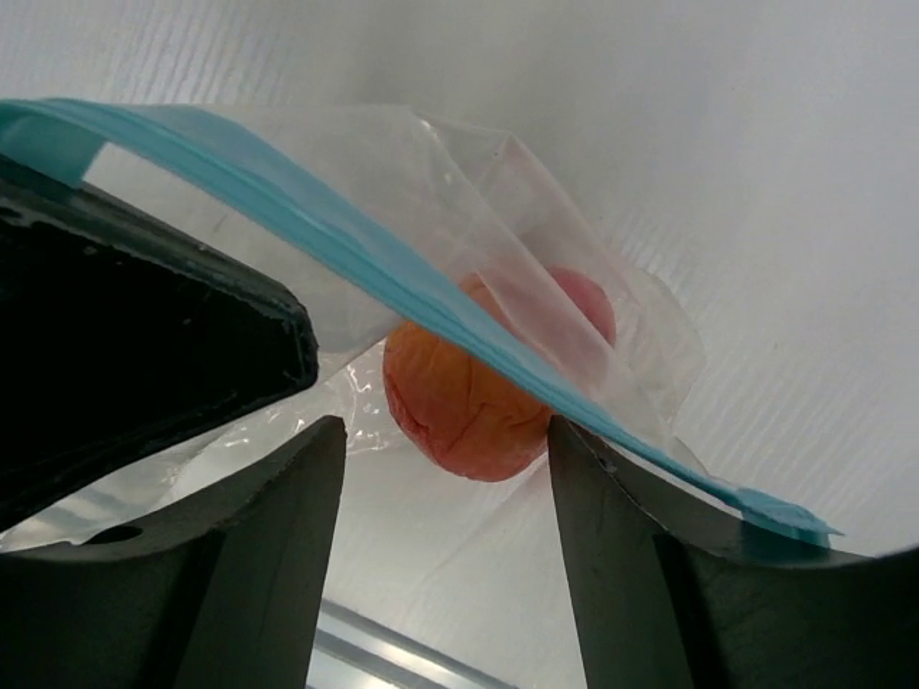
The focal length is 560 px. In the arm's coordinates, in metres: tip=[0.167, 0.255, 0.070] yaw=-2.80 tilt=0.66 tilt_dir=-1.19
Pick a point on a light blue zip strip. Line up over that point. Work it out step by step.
Light blue zip strip: at (55, 135)
Spot straight below the gripper: (446, 420)
Offset right in the image ≈ -0.040 m
Offset up in the image ≈ 0.060 m
Image right, in the arm's axes = (cos(yaw), sin(yaw)) = (cos(-2.80), sin(-2.80)) = (-0.942, -0.335)
Image up, in the arm's axes = (-sin(yaw), cos(yaw)) = (0.335, -0.942)
Move = offset right × image right + offset up × image up = -0.040 × (-0.942, -0.335) + 0.060 × (0.335, -0.942) = (0.058, -0.043) m
Target = tip + move = (0.167, 0.255) + (0.058, -0.043) = (0.225, 0.212) m
Length of the move = √(0.058² + (-0.043)²) = 0.072 m
Lined up to begin with (within 0.02 m)? 0.072 ≥ 0.02, so no
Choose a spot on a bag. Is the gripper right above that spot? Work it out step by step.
Bag: at (409, 204)
Spot straight below the gripper: (446, 420)
Offset right in the image ≈ -0.015 m
Offset up in the image ≈ 0.059 m
Image right, in the arm's axes = (cos(yaw), sin(yaw)) = (cos(-2.80), sin(-2.80)) = (-0.942, -0.335)
Image up, in the arm's axes = (-sin(yaw), cos(yaw)) = (0.335, -0.942)
Move = offset right × image right + offset up × image up = -0.015 × (-0.942, -0.335) + 0.059 × (0.335, -0.942) = (0.034, -0.051) m
Target = tip + move = (0.167, 0.255) + (0.034, -0.051) = (0.201, 0.204) m
Length of the move = √(0.034² + (-0.051)²) = 0.061 m
Lined up (within 0.02 m)? 0.061 ≥ 0.02, so no
